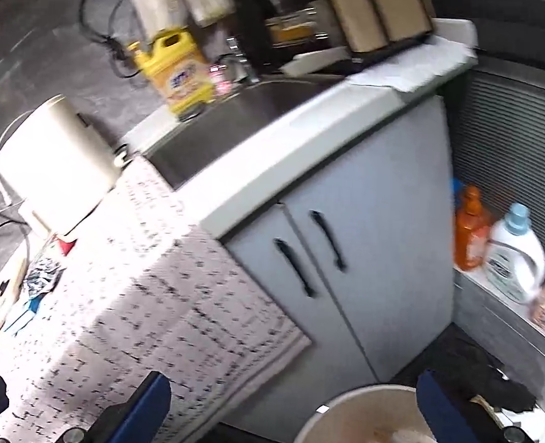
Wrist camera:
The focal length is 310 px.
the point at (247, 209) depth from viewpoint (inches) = 13.7
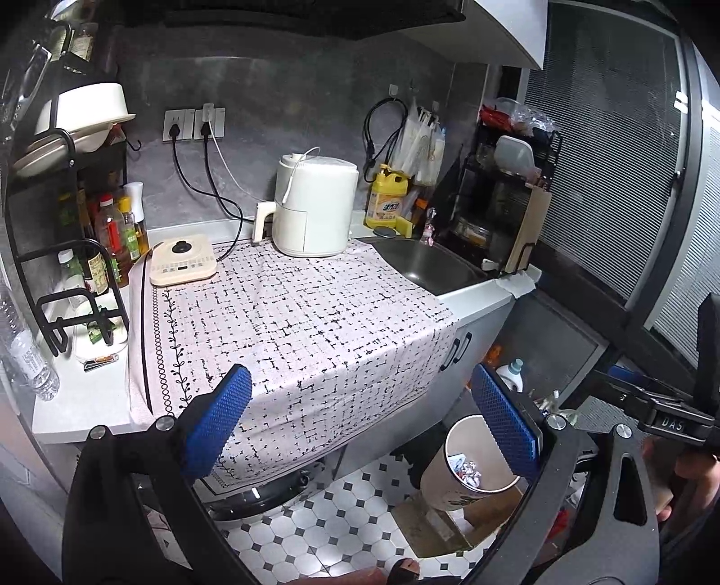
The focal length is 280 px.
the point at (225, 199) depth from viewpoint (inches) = 25.9
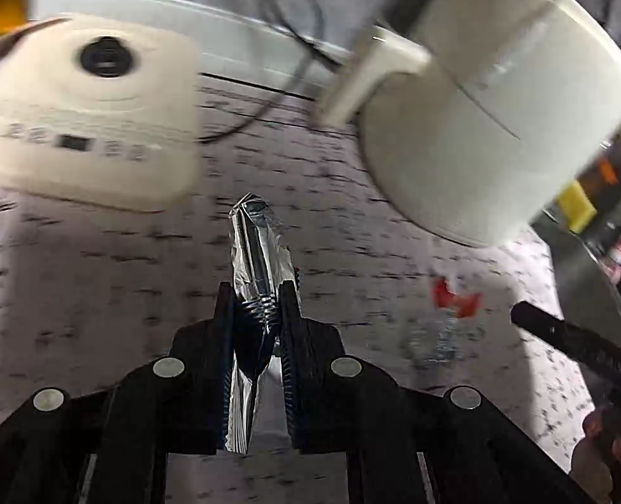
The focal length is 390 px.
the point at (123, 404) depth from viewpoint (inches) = 2.5
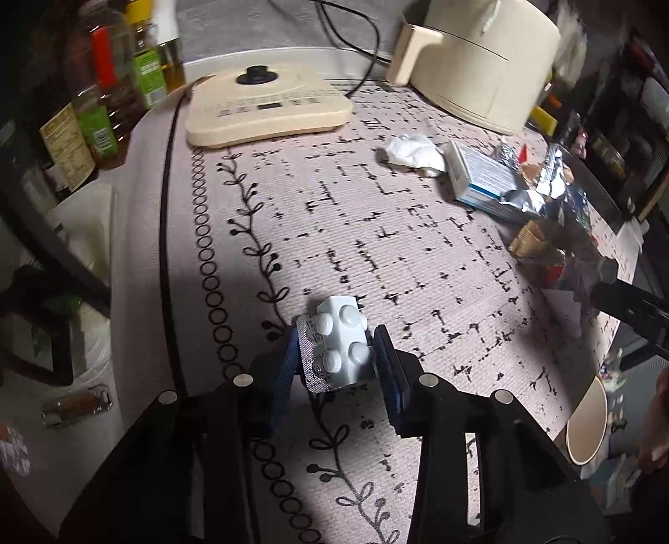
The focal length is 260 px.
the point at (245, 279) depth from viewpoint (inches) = 5.6
